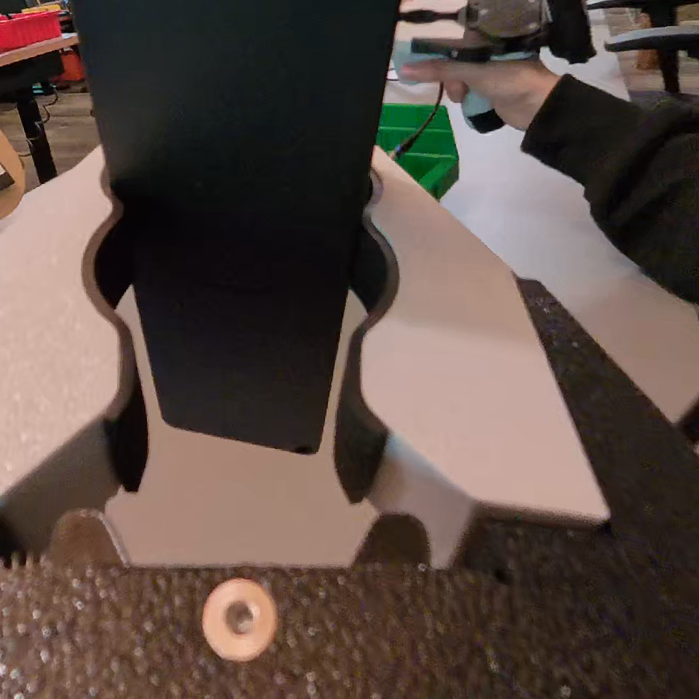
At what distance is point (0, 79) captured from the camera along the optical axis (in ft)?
5.999

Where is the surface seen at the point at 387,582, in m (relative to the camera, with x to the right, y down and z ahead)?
(0.002, 0.019, 0.060)

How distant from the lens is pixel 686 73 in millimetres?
3333

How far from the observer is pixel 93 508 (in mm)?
75

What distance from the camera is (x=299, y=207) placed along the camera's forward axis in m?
0.100

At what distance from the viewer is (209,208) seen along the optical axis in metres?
0.101

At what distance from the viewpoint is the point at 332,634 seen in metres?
0.057

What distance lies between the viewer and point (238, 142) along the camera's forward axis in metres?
0.090

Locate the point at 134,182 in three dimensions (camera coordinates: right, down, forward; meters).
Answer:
(-0.038, -0.030, 0.098)

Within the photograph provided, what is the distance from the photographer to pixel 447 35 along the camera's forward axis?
46.4cm

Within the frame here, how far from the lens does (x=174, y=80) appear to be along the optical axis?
8.1cm
